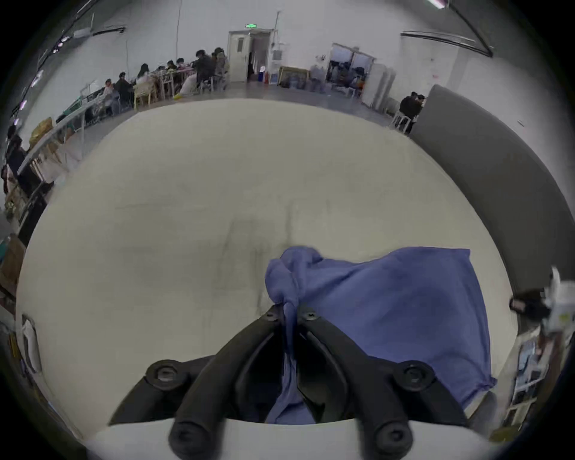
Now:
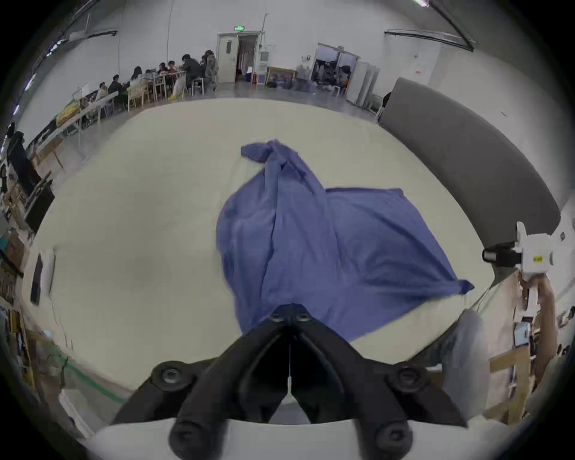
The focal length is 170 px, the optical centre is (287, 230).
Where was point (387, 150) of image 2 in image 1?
[431, 179]
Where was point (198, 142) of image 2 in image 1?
[177, 174]
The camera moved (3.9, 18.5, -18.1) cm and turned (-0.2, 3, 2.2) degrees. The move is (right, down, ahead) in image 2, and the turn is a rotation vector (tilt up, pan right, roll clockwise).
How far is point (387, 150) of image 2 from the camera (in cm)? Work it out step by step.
Match in image 1: (431, 179)
Lens distortion: too large to triangulate
Estimated depth ~ 74.5 cm
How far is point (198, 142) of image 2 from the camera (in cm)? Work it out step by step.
Match in image 1: (177, 174)
Lens distortion: too large to triangulate
Estimated depth ~ 48.6 cm
